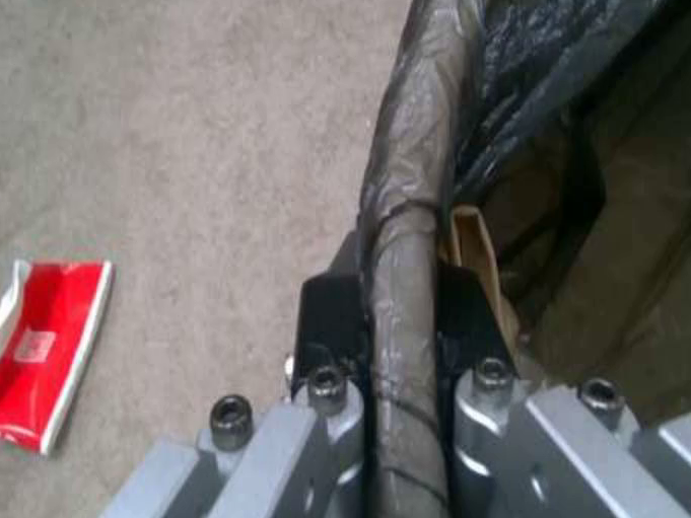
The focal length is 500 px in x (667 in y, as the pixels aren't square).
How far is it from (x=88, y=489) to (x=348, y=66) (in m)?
0.51

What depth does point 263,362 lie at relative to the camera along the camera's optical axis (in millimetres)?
493

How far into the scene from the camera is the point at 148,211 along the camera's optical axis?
1.883 feet

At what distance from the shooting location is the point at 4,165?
1.936 ft

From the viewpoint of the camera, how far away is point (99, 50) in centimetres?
69.7

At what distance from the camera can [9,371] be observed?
0.45 metres

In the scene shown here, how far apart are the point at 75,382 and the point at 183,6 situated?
473mm

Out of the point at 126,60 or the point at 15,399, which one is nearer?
the point at 15,399

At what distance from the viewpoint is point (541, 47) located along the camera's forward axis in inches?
6.21

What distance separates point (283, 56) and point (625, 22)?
609mm

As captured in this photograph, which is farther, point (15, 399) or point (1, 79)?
point (1, 79)

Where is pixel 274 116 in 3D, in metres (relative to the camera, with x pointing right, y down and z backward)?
(-0.094, -0.140, -0.657)

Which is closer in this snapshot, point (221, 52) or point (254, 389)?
point (254, 389)

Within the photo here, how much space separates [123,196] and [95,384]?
179mm

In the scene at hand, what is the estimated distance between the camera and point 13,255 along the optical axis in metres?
0.54

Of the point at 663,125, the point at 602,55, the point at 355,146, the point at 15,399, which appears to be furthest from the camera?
the point at 355,146

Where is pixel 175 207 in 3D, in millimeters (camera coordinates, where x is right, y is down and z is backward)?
(-198, -44, -578)

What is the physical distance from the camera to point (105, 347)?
19.55 inches

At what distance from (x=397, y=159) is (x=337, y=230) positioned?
1.465 ft

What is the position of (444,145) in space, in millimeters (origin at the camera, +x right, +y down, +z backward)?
(25, -22, -128)

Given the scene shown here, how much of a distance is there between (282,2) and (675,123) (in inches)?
26.41

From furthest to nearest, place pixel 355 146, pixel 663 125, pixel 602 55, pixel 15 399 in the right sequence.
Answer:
pixel 355 146 → pixel 15 399 → pixel 663 125 → pixel 602 55

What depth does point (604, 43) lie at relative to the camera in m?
0.16
